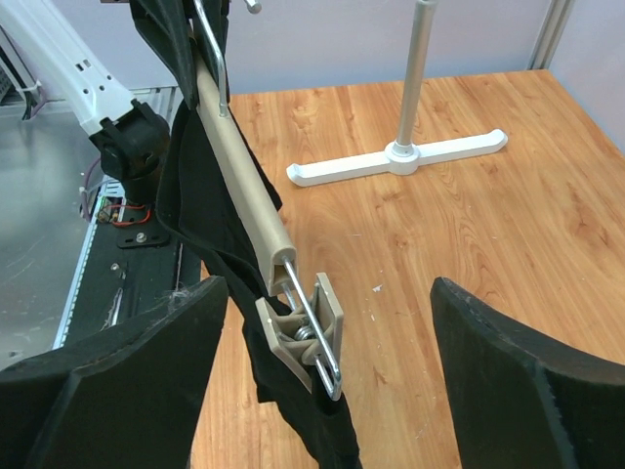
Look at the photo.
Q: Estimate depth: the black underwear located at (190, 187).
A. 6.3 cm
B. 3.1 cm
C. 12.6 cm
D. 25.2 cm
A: D. 25.2 cm
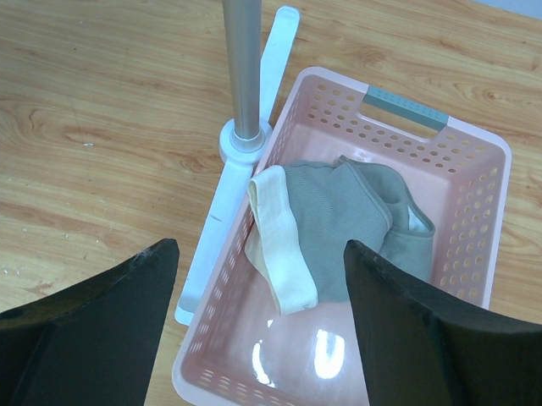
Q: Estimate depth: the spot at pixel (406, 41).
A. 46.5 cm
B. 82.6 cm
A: A. 46.5 cm
